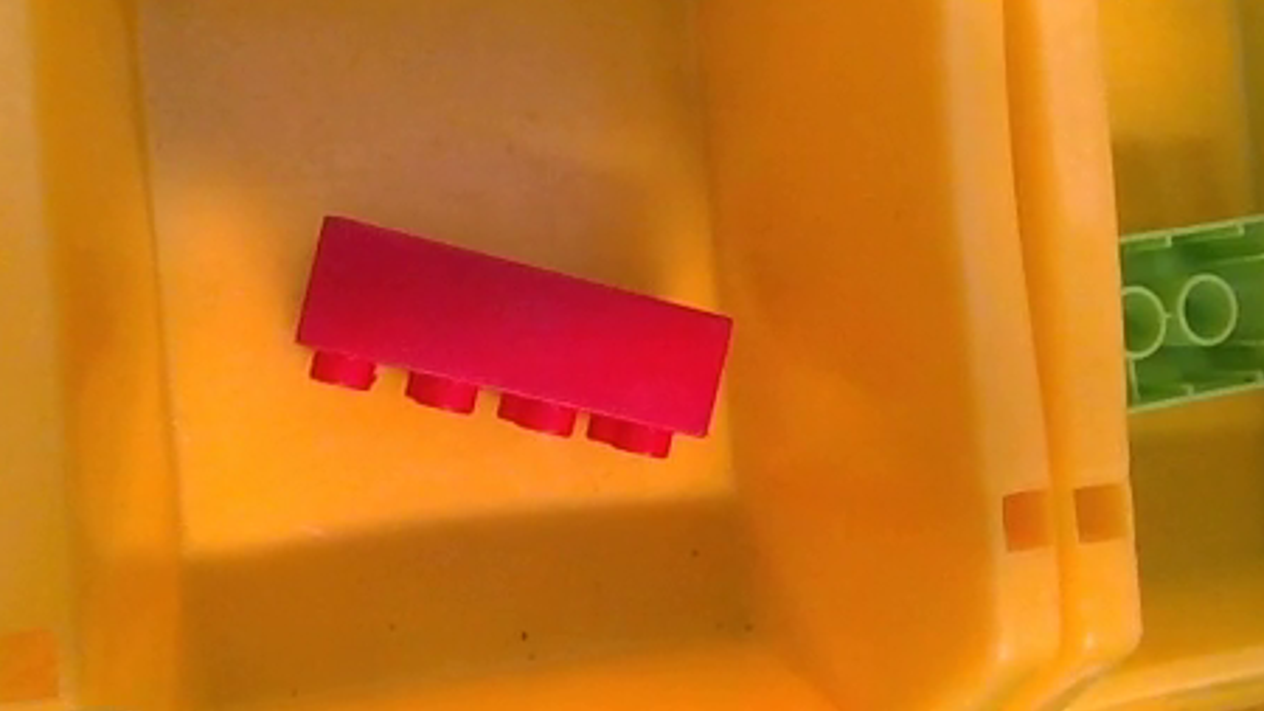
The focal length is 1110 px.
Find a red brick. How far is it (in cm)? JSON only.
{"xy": [512, 335], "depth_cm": 16.7}
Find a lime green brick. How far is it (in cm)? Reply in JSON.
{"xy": [1203, 313], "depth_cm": 20.8}
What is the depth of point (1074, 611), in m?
0.134
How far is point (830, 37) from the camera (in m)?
0.159
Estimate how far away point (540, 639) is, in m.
0.198
